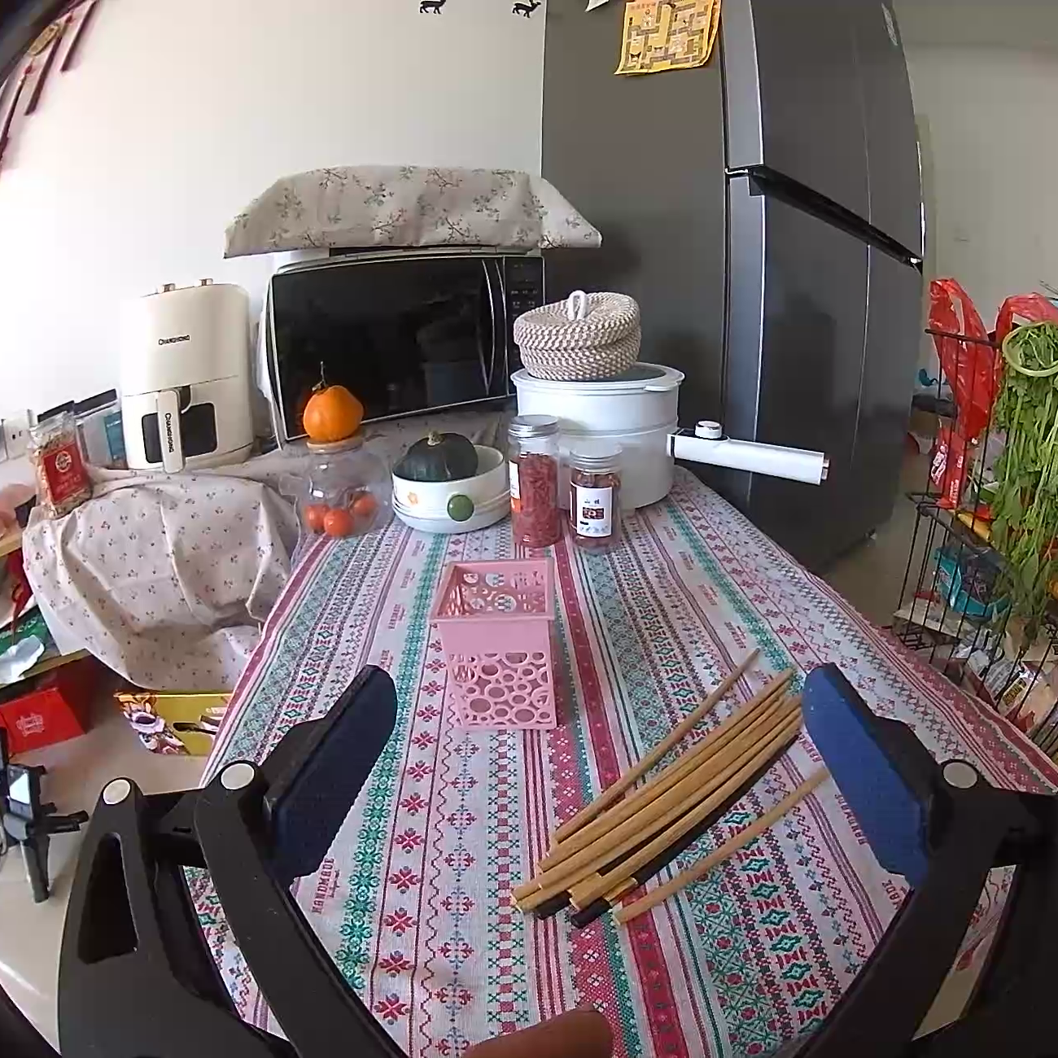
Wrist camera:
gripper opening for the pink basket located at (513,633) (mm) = 68
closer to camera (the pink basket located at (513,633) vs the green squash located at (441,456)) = pink basket
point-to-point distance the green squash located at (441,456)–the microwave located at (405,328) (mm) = 236
